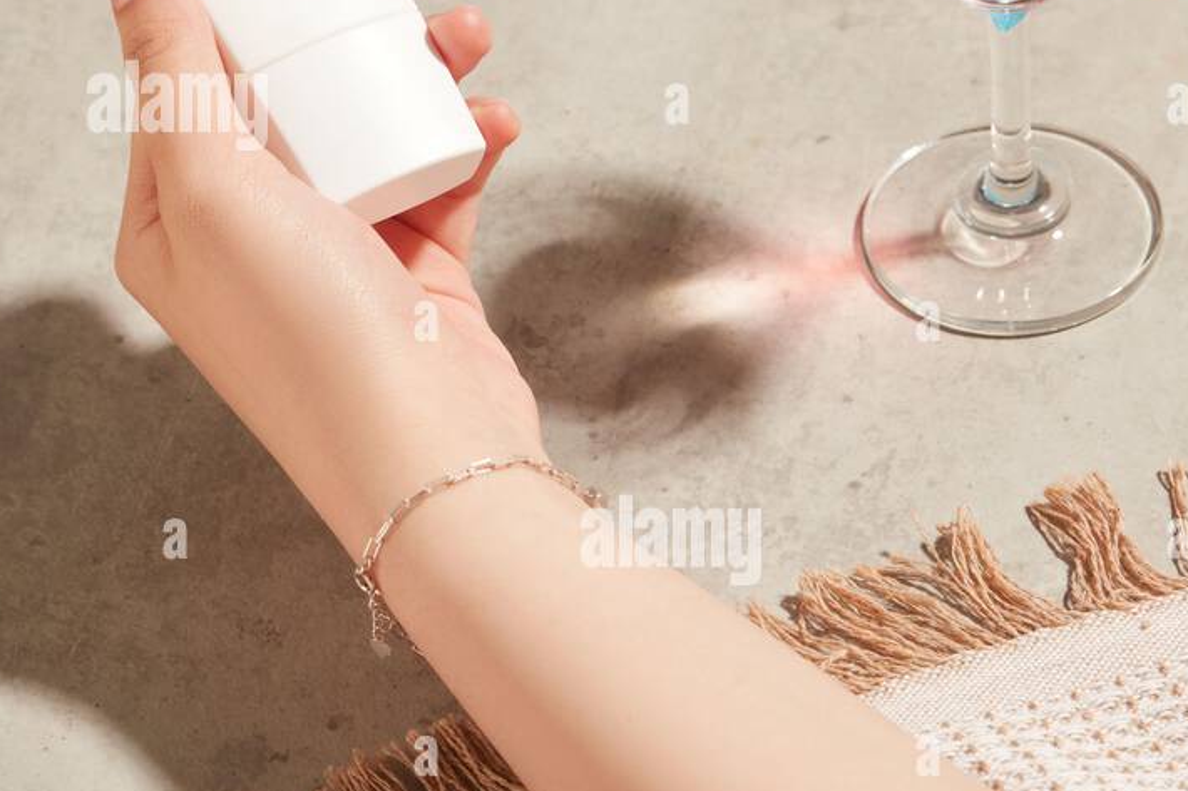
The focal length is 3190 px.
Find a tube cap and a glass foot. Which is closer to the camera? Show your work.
Tube cap: at (370, 117), depth ≈ 70.9 cm
Glass foot: at (1004, 239), depth ≈ 78.1 cm
Comparison: 70.9 < 78.1
Answer: tube cap
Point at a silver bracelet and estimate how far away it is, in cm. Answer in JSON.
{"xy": [404, 510], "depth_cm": 66.1}
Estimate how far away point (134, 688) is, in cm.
72.7
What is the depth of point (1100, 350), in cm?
76.0
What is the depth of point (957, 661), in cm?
70.2
